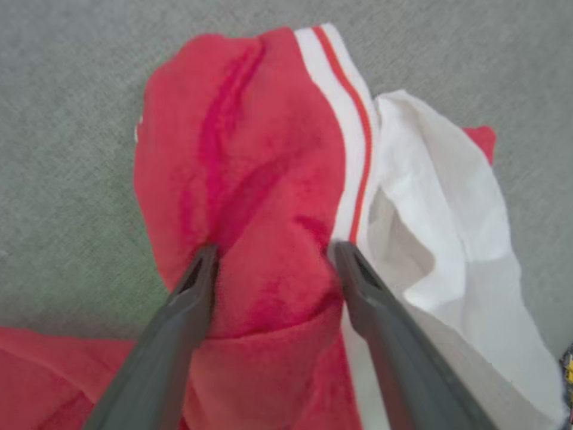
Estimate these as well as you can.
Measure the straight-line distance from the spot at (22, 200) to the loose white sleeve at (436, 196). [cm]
The direct distance between the spot at (22, 200) and the loose white sleeve at (436, 196) works out to 18 cm.
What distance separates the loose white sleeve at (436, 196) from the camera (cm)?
From where the picture was taken, the loose white sleeve at (436, 196) is about 13 cm away.
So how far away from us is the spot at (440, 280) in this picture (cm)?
The spot at (440, 280) is at a depth of 13 cm.
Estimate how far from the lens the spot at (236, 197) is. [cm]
The distance between the camera and the spot at (236, 197) comes out to 11 cm.
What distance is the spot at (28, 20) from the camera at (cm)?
Seen from the camera, the spot at (28, 20) lies at a depth of 11 cm.
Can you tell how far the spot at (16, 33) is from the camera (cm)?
The spot at (16, 33) is at a depth of 11 cm.
